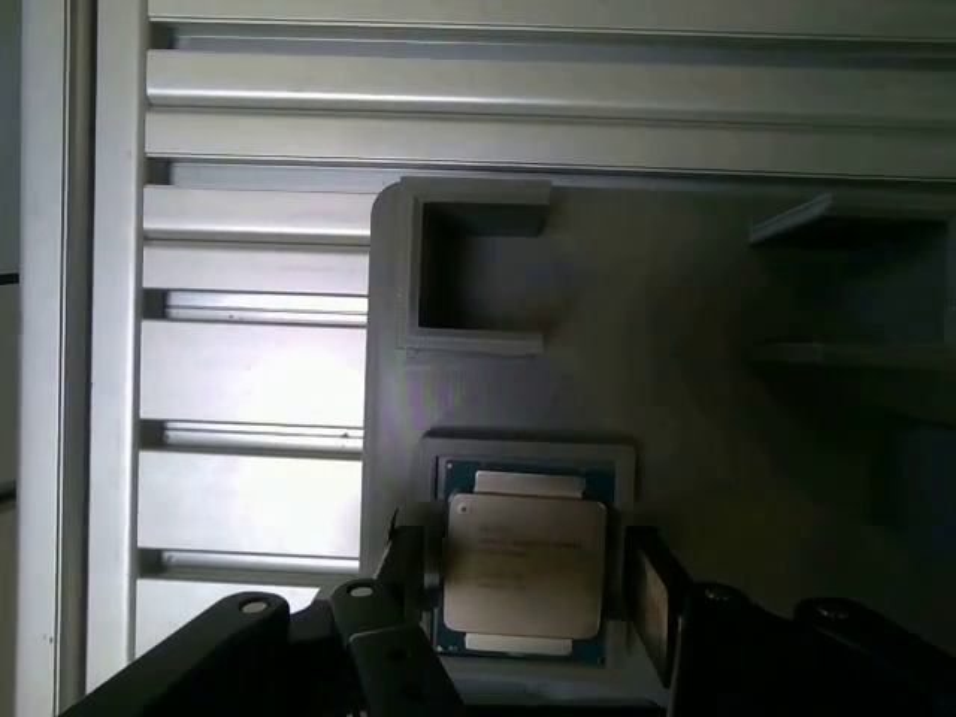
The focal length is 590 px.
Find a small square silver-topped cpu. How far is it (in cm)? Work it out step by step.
Pixel: (523, 553)
Endpoints: (446, 562), (602, 570)
Size in the image = √((602 - 446)² + (570 - 562)²) = 156 px
Real size ≈ 4.1 cm
Distance = focal length · real size / size in the image = 590 · 4.1 / 156 = 15.5 cm
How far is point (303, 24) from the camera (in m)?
0.17
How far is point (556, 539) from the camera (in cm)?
15.4
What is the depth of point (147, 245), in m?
0.17
